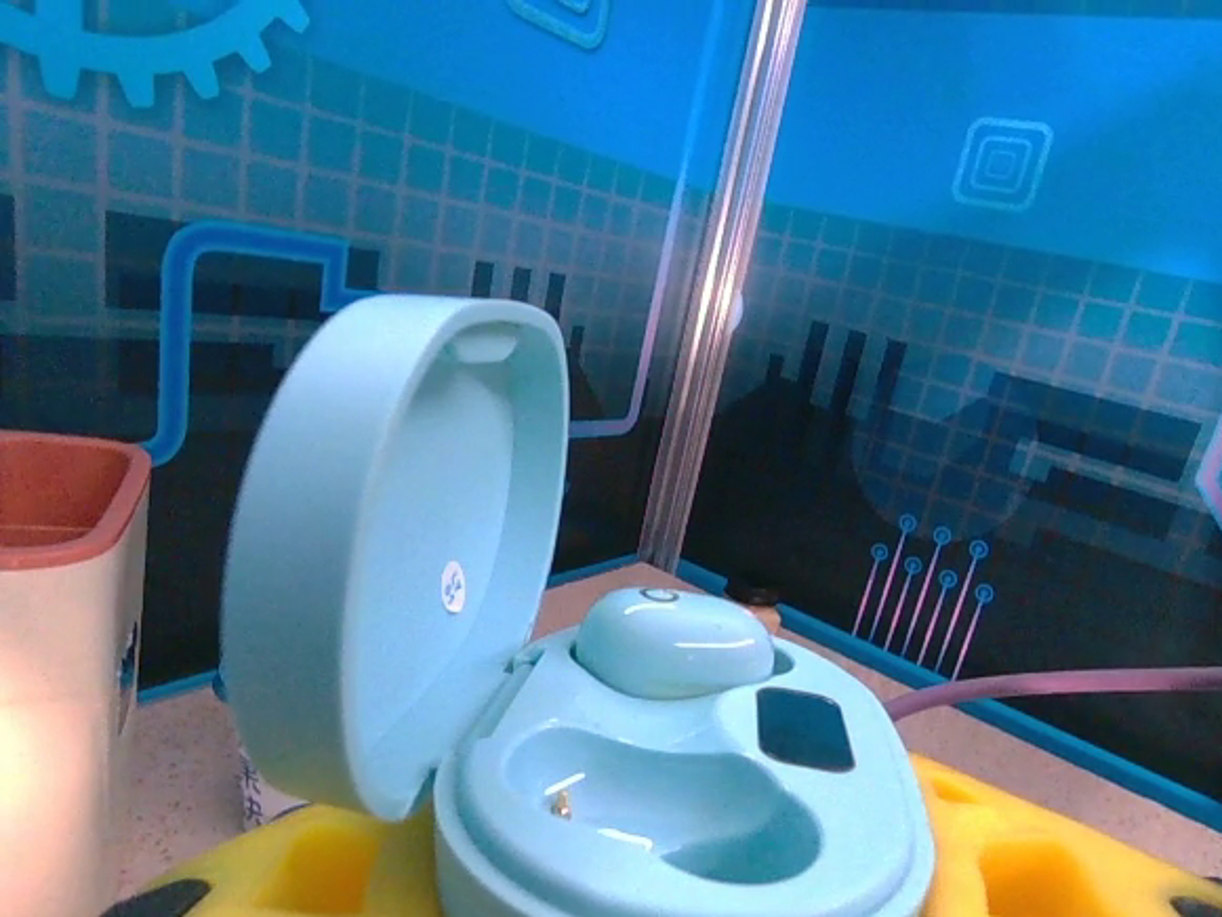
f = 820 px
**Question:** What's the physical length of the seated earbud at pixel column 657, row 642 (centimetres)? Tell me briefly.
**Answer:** 2.0 cm end to end.

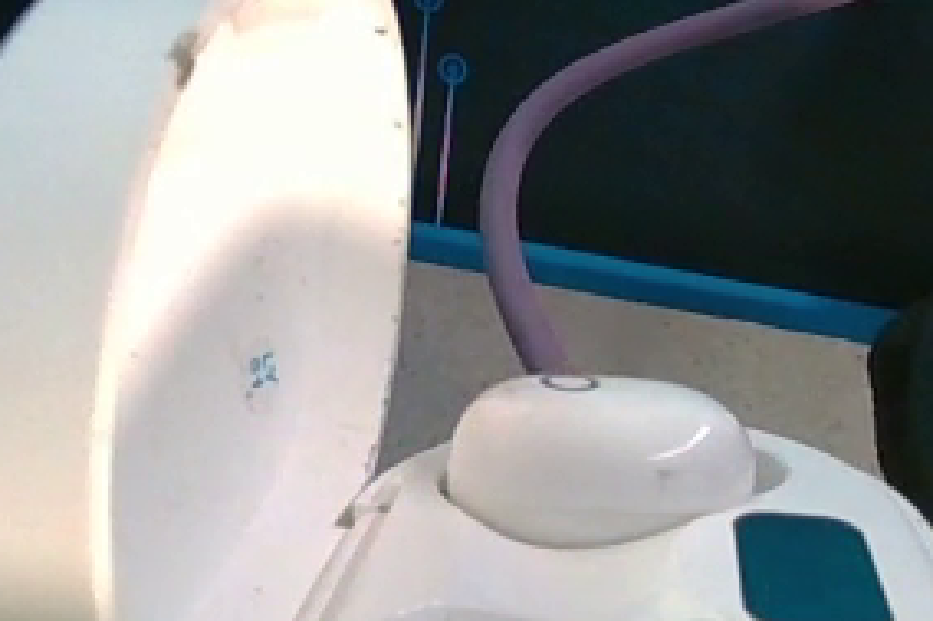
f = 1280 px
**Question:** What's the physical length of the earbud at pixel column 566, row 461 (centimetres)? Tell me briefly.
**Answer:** 2.0 cm end to end.

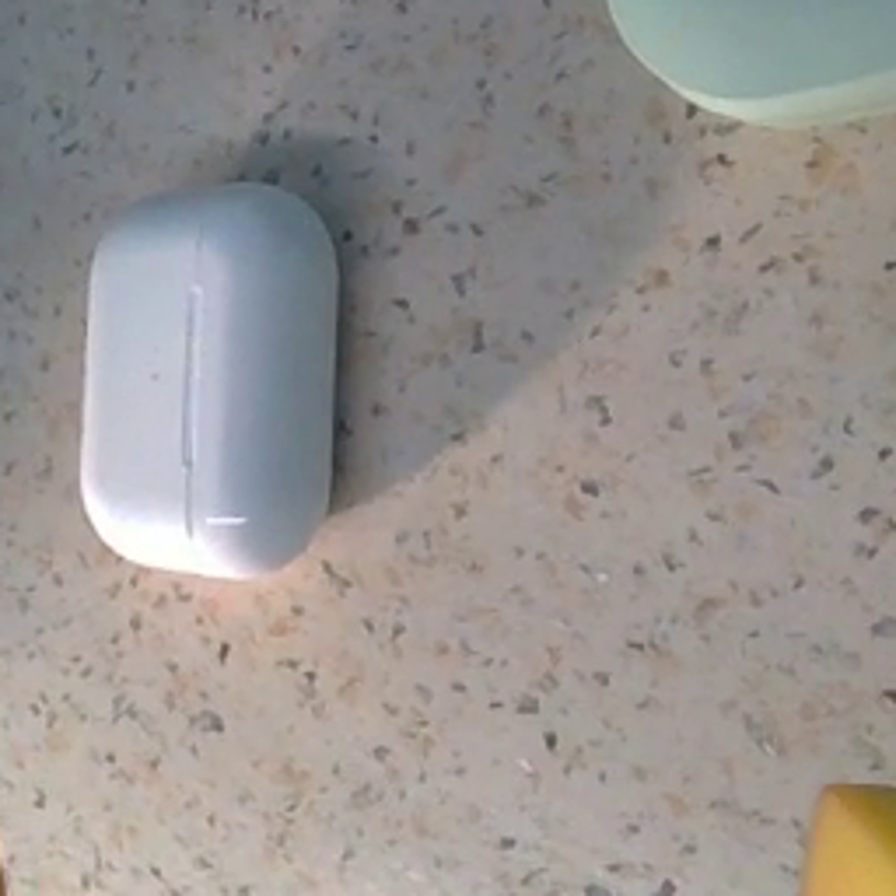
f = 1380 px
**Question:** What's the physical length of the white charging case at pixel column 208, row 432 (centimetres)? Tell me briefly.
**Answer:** 5.7 cm end to end.

